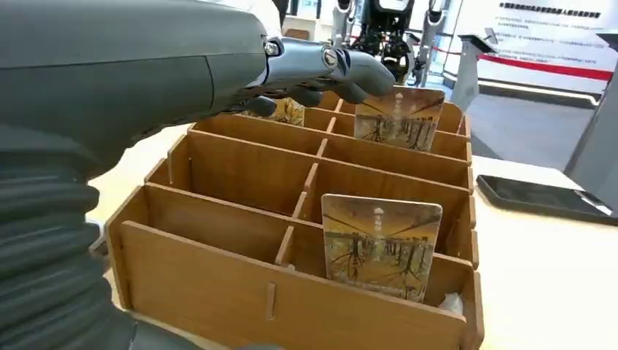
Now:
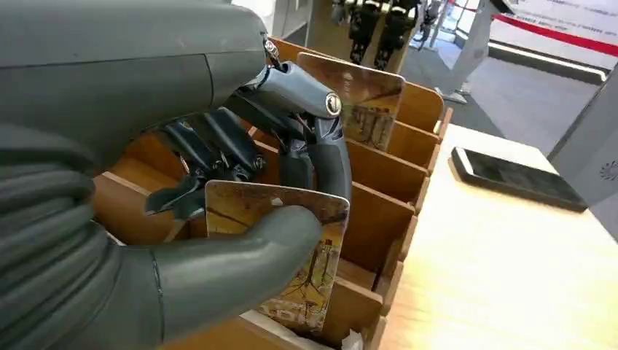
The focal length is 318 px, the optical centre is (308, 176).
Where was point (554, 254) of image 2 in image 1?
[605, 269]
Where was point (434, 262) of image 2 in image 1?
[487, 284]
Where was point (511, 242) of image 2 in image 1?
[557, 259]
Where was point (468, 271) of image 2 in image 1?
[524, 291]
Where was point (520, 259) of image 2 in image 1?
[572, 276]
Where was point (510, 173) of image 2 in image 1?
[536, 193]
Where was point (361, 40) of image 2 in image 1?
hidden
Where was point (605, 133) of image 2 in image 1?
[612, 152]
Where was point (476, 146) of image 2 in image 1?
[496, 172]
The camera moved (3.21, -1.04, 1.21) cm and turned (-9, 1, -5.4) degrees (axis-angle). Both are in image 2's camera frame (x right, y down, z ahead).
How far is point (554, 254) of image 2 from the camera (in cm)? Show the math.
In image 1: (605, 269)
Lens distortion: small
With the camera's turn undone = (605, 269) rotated by (9, -1, 5.4) degrees = (577, 241)
Parallax in x = 577 − 554 = 23 px
Pixels from centre = 577 − 308 = 269 px
Depth = (focal length × move right − pixels from centre × move ahead) ÷ parallax = (318 × 3.21 − 269 × 1.21) ÷ 23 = (1020.78 − 325.49) ÷ 23 = 695.29 ÷ 23 = 30.2 cm
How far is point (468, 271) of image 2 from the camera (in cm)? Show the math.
In image 1: (524, 291)
Lens distortion: small
With the camera's turn undone = (524, 291) rotated by (9, -1, 5.4) degrees = (497, 254)
Parallax in x = 497 − 468 = 29 px
Pixels from centre = 497 − 308 = 189 px
Depth = (focal length × move right − pixels from centre × move ahead) ÷ parallax = (318 × 3.21 − 189 × 1.21) ÷ 29 = (1020.78 − 228.69) ÷ 29 = 792.09 ÷ 29 = 27.3 cm
